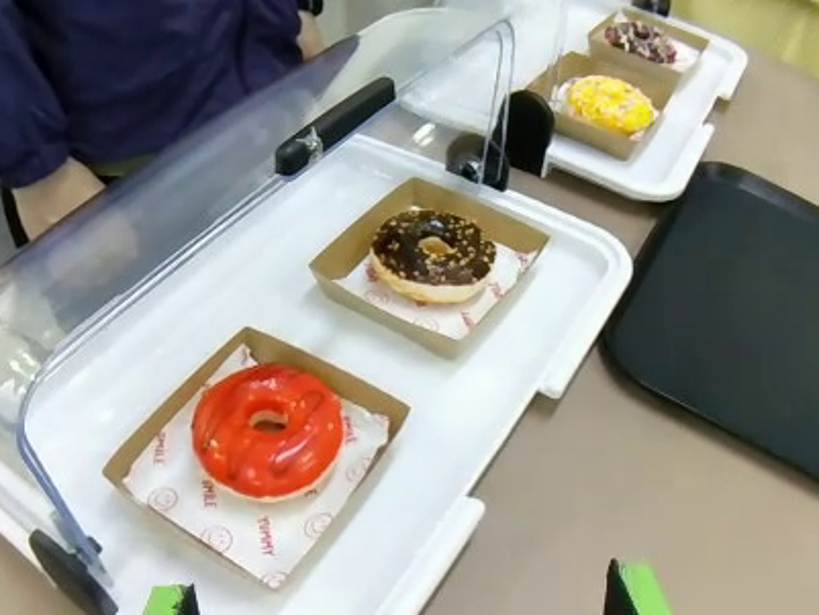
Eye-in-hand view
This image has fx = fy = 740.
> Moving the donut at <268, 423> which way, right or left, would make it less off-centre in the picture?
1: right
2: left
1: right
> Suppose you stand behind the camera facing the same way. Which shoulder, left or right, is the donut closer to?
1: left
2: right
1: left
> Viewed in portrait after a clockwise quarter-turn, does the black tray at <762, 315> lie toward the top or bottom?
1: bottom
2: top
1: bottom
